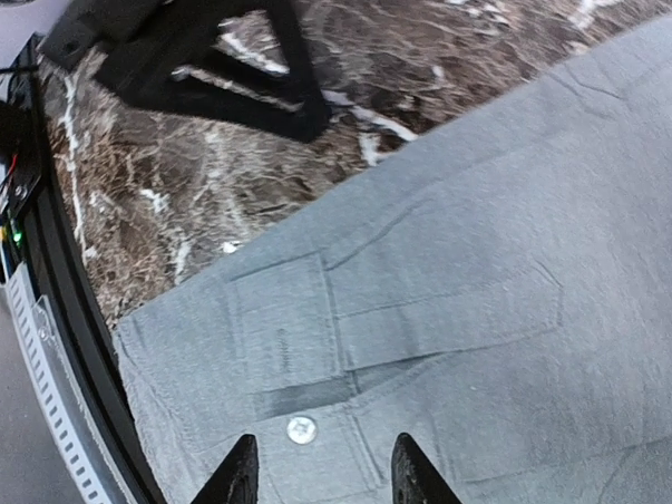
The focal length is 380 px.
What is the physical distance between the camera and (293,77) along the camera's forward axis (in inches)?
4.91

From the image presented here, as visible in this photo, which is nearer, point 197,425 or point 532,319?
point 532,319

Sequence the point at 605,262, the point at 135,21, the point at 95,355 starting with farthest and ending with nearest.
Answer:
1. the point at 95,355
2. the point at 605,262
3. the point at 135,21

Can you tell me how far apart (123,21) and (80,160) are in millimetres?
242

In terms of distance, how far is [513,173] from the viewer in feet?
0.518

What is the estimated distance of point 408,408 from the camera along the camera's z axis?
0.524ft

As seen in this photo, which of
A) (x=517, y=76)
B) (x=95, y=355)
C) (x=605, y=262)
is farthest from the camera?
(x=95, y=355)

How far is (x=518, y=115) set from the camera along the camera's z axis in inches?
6.32

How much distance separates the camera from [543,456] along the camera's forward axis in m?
0.136

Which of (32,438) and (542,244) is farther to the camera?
(32,438)

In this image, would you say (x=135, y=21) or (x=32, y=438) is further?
(x=32, y=438)

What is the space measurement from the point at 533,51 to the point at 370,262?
14.2 cm

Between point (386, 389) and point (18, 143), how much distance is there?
407 mm

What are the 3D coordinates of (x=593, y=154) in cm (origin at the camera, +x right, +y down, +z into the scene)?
(12.0, -4.6, 14.7)

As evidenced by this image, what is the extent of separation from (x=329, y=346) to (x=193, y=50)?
136mm

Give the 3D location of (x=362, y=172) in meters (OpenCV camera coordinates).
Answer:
(0.013, -0.039, 0.182)

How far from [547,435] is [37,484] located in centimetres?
41.3

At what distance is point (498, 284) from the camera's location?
6.11 inches

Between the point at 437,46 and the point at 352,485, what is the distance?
227mm

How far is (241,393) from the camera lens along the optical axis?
0.182m

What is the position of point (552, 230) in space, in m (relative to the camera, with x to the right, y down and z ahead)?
(0.095, -0.010, 0.149)

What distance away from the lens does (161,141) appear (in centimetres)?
23.0

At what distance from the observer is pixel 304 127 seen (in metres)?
0.144
